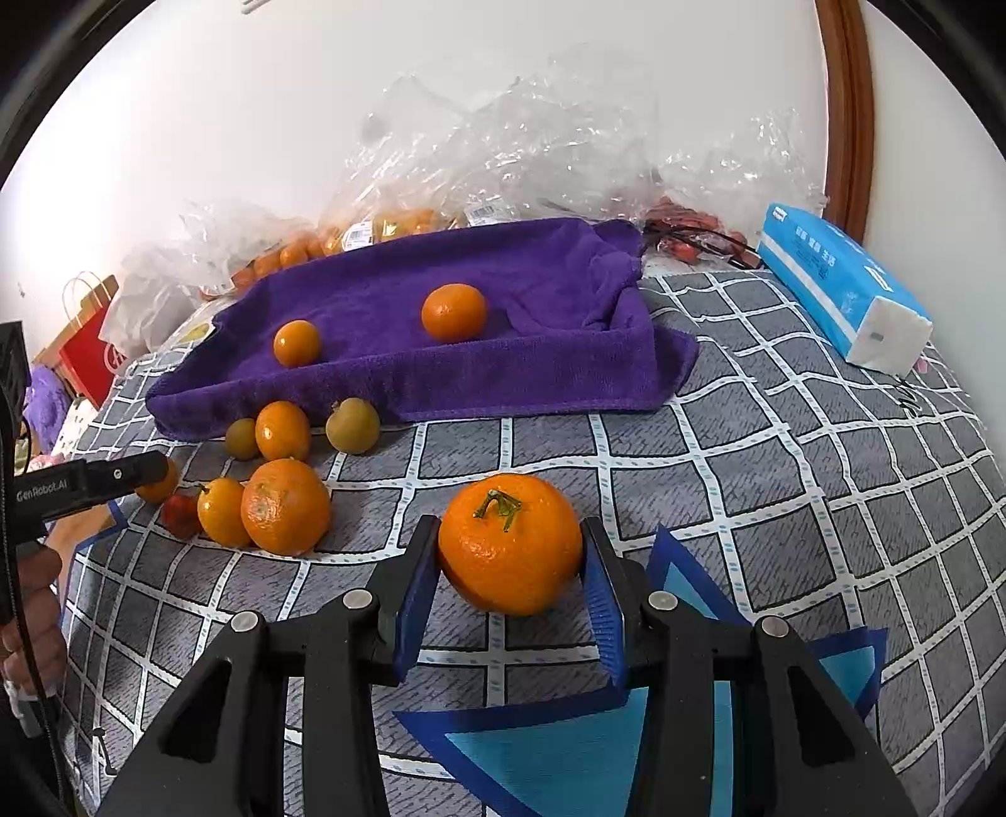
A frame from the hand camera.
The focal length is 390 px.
Question: Is the stemmed mandarin at (510, 544)'s center x pixel coordinate greater than the small red fruit at (181, 514)'s?
Answer: Yes.

Question: Would the small red fruit at (181, 514) get closer to the centre if the camera's view shifted left?
Answer: Yes.

Question: Suppose both were swapped for identical balls at the same spots. Which ball would appear tinier, the small red fruit at (181, 514) or the stemmed mandarin at (510, 544)?
Answer: The small red fruit.

Question: Suppose scene points in front of the lens get negative z values. Which object's z is the maximum of the two, the stemmed mandarin at (510, 544) or the small red fruit at (181, 514)?
Answer: The stemmed mandarin.

